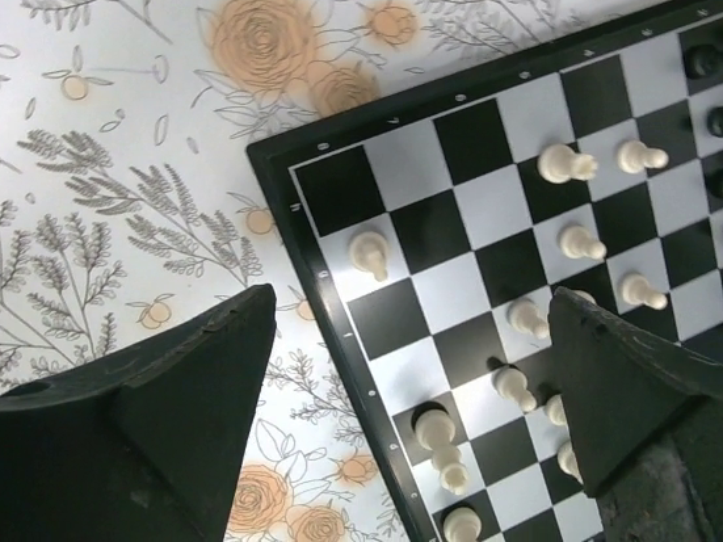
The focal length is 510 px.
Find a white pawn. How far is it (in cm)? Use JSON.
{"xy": [637, 155], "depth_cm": 23.7}
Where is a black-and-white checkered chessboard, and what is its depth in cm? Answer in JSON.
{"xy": [434, 173], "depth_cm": 22.7}
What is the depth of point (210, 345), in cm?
10.3
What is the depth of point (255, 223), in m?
0.229
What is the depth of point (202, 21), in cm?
20.8
